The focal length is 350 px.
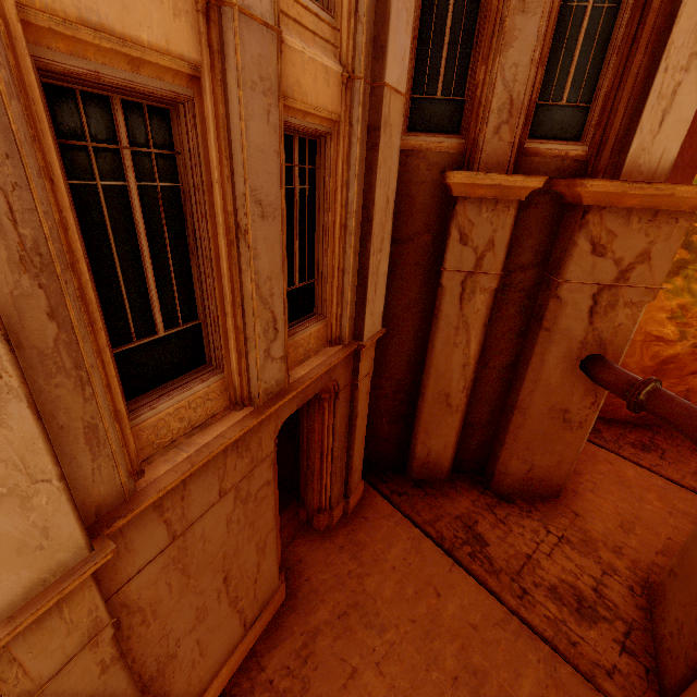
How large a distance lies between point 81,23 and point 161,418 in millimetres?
3035

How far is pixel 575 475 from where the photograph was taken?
396 inches

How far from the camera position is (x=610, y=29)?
19.1 feet

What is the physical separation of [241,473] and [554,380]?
683 cm

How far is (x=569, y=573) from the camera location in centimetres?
745

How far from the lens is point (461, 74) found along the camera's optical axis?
20.4ft

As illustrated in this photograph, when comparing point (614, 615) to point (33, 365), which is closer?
point (33, 365)

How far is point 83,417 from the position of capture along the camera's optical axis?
2.59m

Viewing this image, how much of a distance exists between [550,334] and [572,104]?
4227 millimetres

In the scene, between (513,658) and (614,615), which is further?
(614,615)

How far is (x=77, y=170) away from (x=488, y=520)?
9.76m

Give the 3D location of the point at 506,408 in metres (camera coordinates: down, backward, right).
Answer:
(1.51, -8.70, 3.95)

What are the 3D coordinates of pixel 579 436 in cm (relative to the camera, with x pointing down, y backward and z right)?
(209, -832, 553)

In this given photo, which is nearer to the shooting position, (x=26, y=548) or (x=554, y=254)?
(x=26, y=548)

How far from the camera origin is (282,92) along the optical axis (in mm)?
3666

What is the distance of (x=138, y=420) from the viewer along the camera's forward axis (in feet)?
10.8

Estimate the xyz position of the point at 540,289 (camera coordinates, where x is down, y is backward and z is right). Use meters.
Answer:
(-1.27, -7.48, 4.13)

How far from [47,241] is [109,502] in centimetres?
214

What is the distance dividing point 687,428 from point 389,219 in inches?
231

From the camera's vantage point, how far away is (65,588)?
2475 millimetres

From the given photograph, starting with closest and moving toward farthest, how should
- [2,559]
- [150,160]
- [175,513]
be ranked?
[2,559], [150,160], [175,513]

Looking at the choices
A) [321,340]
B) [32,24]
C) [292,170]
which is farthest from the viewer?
[321,340]

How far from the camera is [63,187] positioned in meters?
2.24
